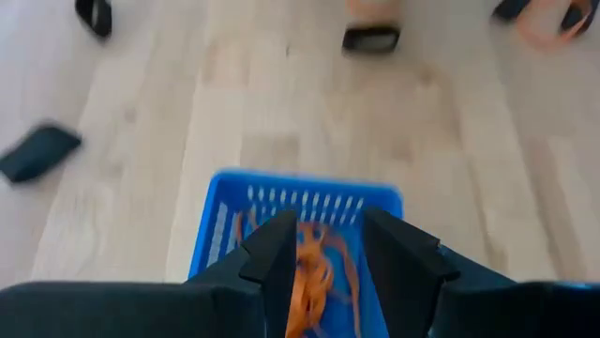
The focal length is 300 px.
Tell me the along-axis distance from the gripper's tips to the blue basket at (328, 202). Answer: 0.081 m.
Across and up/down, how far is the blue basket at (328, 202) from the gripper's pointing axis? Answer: Right by 0.006 m, then down by 0.030 m.
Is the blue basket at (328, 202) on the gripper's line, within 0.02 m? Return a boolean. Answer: False
